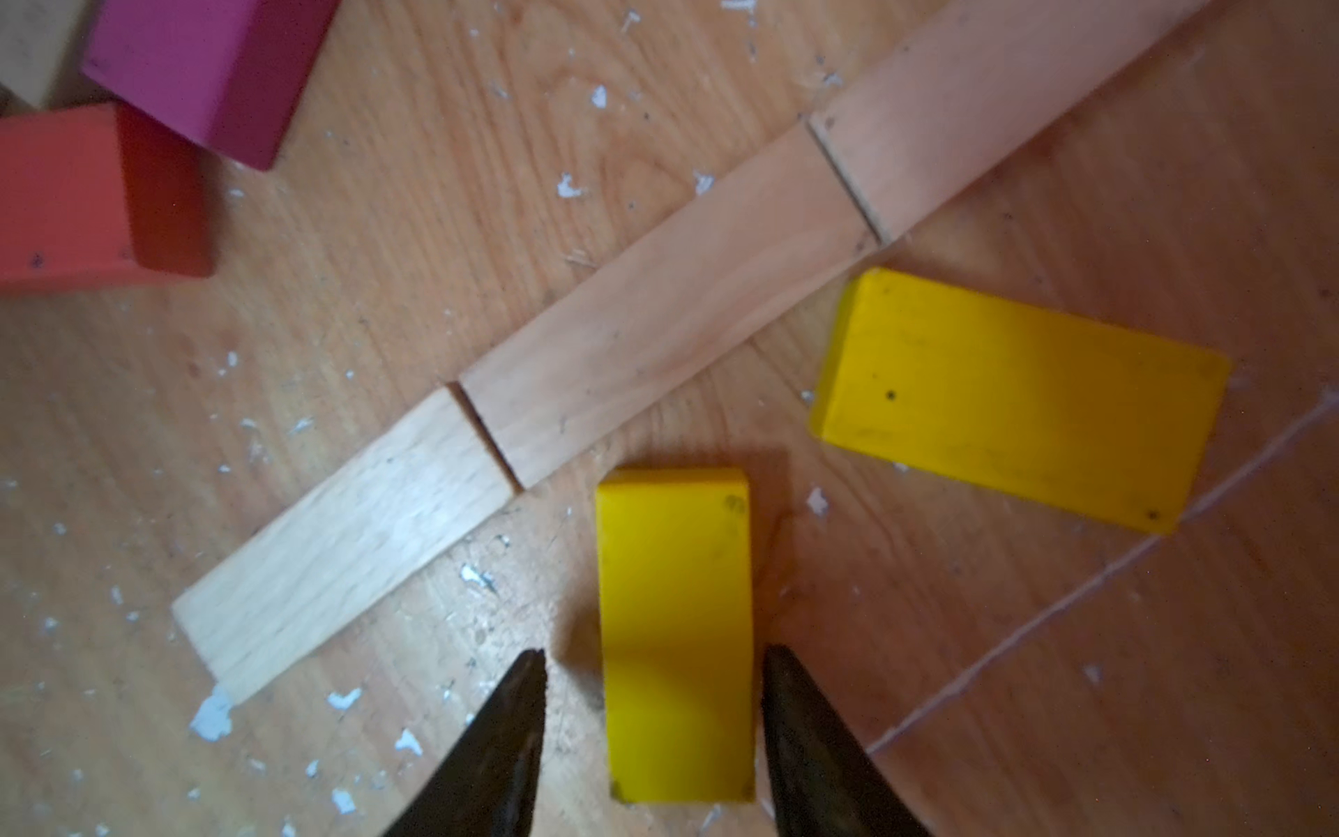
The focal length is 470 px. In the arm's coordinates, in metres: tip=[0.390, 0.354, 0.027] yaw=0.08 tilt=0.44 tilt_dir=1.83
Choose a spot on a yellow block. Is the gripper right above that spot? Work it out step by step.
Yellow block: pixel (674, 615)
Where the gripper would land: (658, 675)
Error right in the picture ≈ 0.004 m
Error up in the picture ≈ 0.016 m
Picture right, in the arm's axes = (cos(yaw), sin(yaw)) = (cos(0.08), sin(0.08)) = (0.997, 0.080)
Picture up, in the arm's axes = (-sin(yaw), cos(yaw)) = (-0.080, 0.997)
Move = error right * picture right + error up * picture up = 0.004 * (0.997, 0.080) + 0.016 * (-0.080, 0.997) = (0.003, 0.016) m
New position = tip + move = (0.390, 0.354) + (0.003, 0.016) = (0.393, 0.370) m
Distance to move = sqrt(0.003^2 + 0.016^2) = 0.016 m
Lined up (within 0.02 m)? 0.016 < 0.02, so yes
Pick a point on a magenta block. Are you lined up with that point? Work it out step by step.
Magenta block: pixel (197, 64)
Where the gripper would land: (658, 675)
Error right in the picture ≈ -0.089 m
Error up in the picture ≈ 0.112 m
Picture right, in the arm's axes = (cos(yaw), sin(yaw)) = (cos(0.08), sin(0.08)) = (0.997, 0.080)
Picture up, in the arm's axes = (-sin(yaw), cos(yaw)) = (-0.080, 0.997)
Move = error right * picture right + error up * picture up = -0.089 * (0.997, 0.080) + 0.112 * (-0.080, 0.997) = (-0.098, 0.105) m
New position = tip + move = (0.390, 0.354) + (-0.098, 0.105) = (0.292, 0.459) m
Distance to move = sqrt((-0.098)^2 + 0.105^2) = 0.144 m
Lined up (within 0.02 m)? 0.144 >= 0.02, so no
